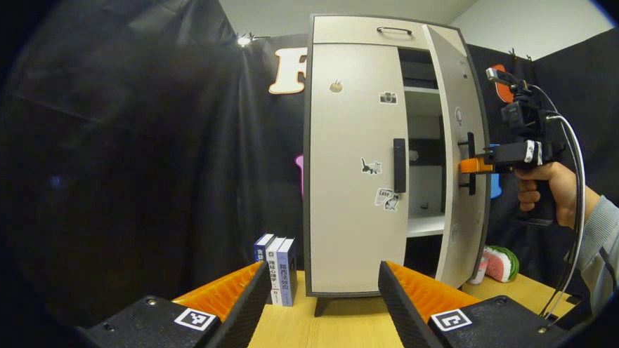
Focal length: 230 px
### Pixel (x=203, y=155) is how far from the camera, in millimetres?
The range from the camera to pixel (x=203, y=155) is 796 mm.

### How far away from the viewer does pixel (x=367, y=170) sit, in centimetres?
Pixel (x=367, y=170) is at a depth of 54.0 cm.

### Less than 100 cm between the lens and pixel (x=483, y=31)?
no

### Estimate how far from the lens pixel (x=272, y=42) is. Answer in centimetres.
Measured from the camera, pixel (x=272, y=42) is 106.8 cm away.

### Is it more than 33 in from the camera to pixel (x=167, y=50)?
no

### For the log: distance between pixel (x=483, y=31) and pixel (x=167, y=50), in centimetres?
Pixel (x=483, y=31) and pixel (x=167, y=50) sit about 265.9 cm from each other.

